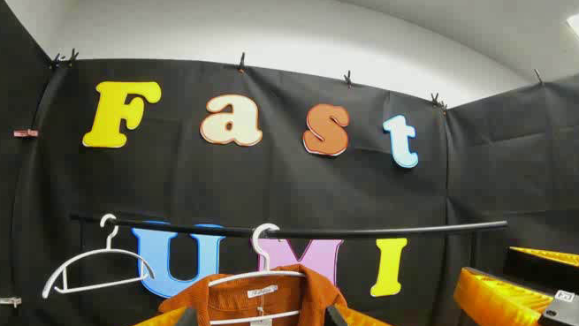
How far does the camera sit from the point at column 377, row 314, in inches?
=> 37.2 in.
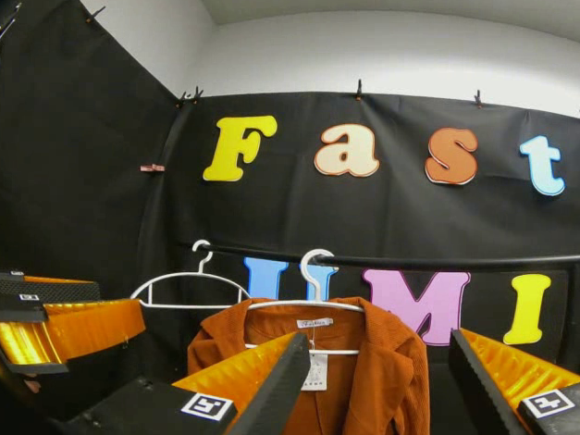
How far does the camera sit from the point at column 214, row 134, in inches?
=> 46.4 in.
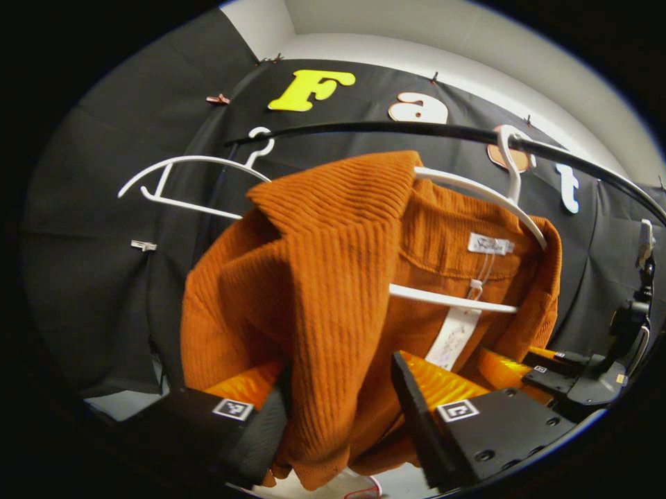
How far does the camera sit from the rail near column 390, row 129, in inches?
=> 8.3 in.
